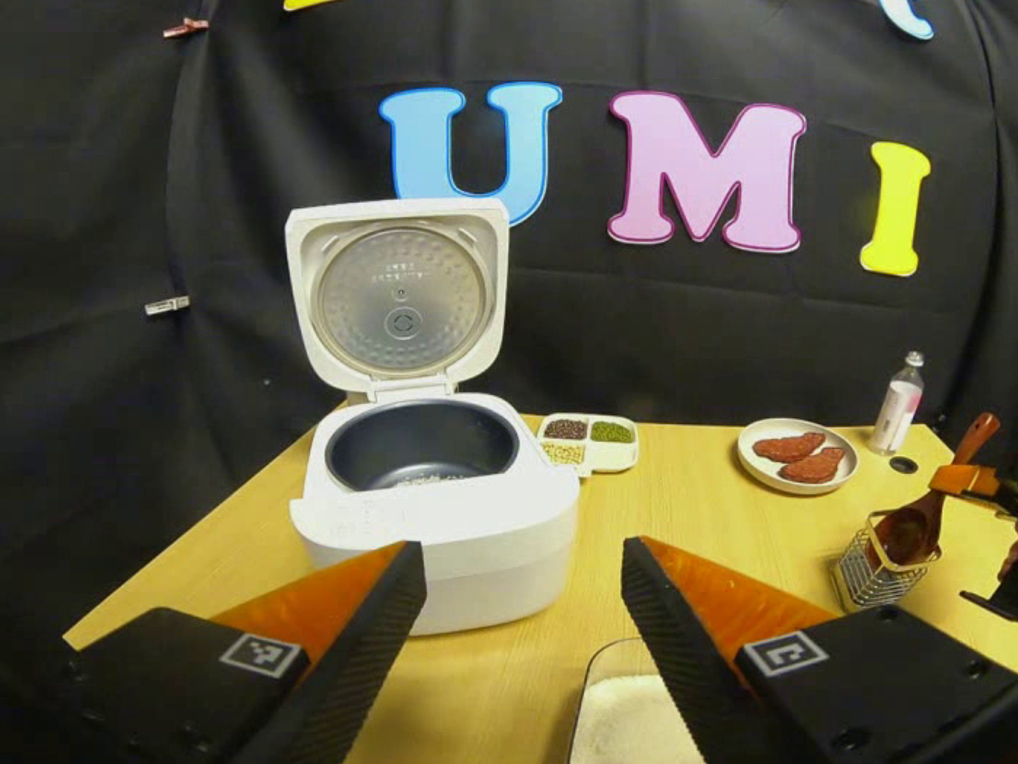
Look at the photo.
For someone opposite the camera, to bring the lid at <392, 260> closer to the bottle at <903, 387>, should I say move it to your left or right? Left.
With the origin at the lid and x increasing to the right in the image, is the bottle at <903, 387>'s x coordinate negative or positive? Positive.
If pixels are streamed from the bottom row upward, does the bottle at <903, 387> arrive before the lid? Yes.
